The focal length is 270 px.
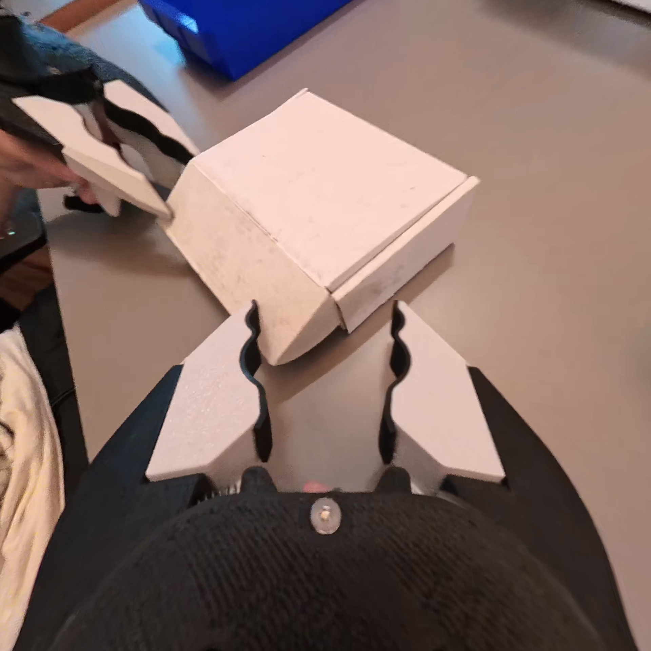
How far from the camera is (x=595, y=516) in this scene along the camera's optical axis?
13.0cm

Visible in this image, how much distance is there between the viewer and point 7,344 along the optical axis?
311 millimetres

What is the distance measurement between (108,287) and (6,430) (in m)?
0.15

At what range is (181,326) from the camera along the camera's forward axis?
21.7 centimetres

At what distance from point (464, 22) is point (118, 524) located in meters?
0.46

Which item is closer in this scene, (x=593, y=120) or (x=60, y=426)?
(x=593, y=120)

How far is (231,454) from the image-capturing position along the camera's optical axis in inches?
2.57

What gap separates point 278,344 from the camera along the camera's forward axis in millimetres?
150

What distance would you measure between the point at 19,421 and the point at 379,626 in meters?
0.35

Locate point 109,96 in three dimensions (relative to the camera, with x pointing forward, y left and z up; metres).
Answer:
(0.197, 0.156, 0.165)

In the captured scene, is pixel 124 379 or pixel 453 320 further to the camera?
pixel 124 379

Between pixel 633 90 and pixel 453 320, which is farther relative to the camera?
pixel 633 90

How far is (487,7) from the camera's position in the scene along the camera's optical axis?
0.29 meters

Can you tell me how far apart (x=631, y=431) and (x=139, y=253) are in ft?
1.22

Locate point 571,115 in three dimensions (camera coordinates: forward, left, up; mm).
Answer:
(217, -196, 167)

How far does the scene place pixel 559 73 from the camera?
0.23 metres

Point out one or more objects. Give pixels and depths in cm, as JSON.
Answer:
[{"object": "blue bin", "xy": [246, 32], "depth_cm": 30.4}]

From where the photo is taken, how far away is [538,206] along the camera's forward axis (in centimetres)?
19.4
